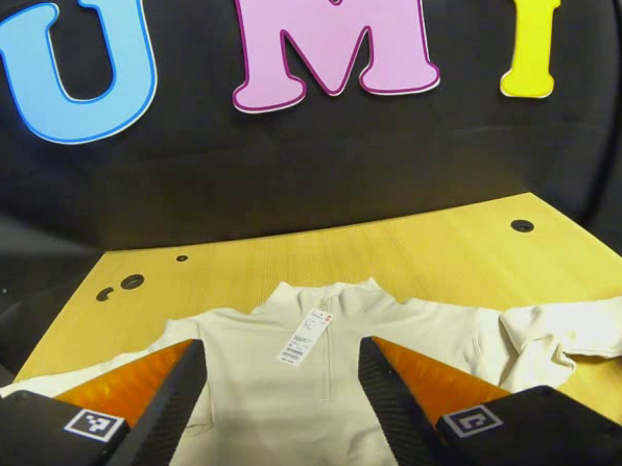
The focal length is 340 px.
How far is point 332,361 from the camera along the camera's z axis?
418 mm

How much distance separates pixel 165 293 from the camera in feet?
1.94

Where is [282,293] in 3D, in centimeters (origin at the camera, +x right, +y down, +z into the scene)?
(-4.7, 11.6, 55.3)

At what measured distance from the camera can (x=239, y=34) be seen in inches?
15.83

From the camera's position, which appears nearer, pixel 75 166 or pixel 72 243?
pixel 75 166

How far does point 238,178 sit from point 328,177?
0.17m

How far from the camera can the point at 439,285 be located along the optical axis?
1.742 ft

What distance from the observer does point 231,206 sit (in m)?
0.64

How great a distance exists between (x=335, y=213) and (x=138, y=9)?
1.848 ft

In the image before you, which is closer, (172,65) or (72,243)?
(172,65)

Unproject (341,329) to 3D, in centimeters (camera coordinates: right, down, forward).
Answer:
(4.7, 16.2, 47.0)

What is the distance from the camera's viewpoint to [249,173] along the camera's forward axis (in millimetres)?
583

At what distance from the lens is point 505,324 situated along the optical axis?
1.282ft

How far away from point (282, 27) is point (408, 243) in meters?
0.50

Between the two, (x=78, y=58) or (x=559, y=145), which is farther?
(x=559, y=145)

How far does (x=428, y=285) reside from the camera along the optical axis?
1.758 ft

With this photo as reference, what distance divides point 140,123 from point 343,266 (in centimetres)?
46.1

